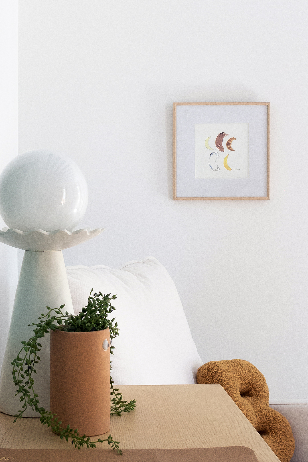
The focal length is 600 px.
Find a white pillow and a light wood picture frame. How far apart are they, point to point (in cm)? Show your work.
White pillow: at (142, 322), depth ≈ 154.6 cm
Light wood picture frame: at (226, 154), depth ≈ 211.0 cm
Offset in the image plane ≈ 57.8 cm
Depth offset = 211.0 - 154.6 = 56.4 cm
Distance = √(offset in the image plane² + depth offset²) = √(57.8² + 56.4²) = 80.8 cm
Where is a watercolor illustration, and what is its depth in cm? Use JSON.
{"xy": [222, 144], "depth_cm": 210.7}
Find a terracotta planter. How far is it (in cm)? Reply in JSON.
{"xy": [81, 380], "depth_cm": 111.3}
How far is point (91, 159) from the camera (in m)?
2.08
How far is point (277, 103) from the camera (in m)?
2.12
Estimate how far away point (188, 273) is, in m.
2.12
